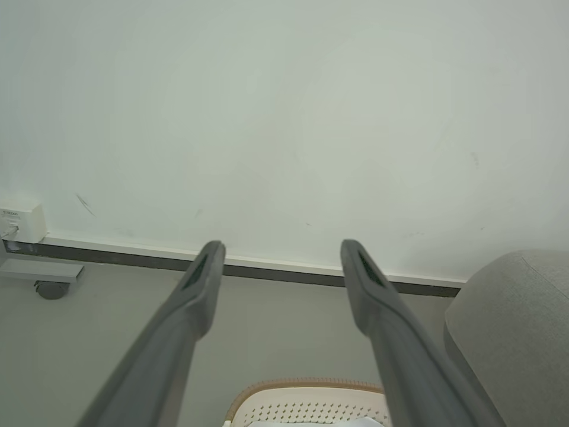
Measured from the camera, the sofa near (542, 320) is 455 mm away.
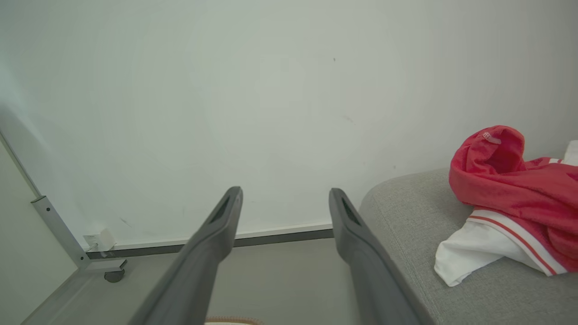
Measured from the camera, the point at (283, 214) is 800 mm away.
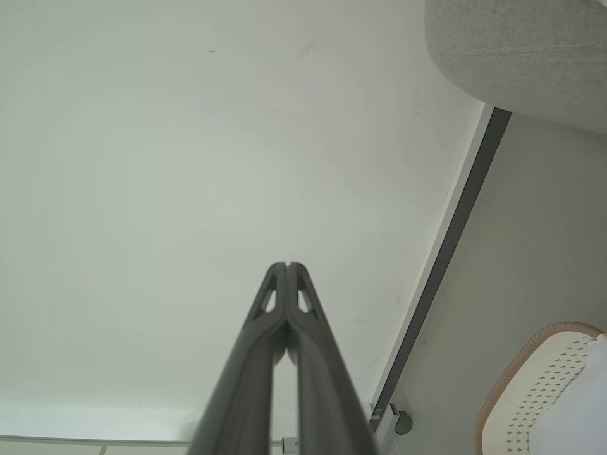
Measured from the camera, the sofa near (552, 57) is 209 mm away.
